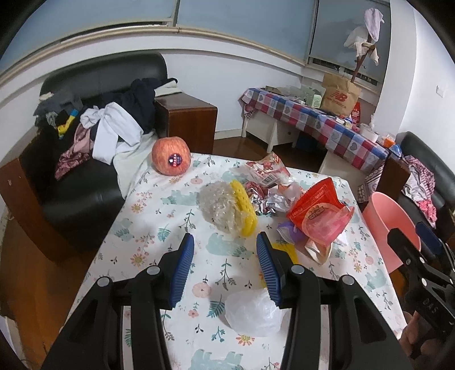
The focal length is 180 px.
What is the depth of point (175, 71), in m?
1.000
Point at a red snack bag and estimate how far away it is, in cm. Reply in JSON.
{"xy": [318, 212], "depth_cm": 24.2}
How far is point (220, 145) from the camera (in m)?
1.557
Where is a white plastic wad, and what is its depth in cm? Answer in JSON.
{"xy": [252, 311], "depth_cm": 13.3}
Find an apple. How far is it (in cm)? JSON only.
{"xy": [170, 155], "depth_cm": 30.6}
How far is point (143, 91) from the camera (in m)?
0.601
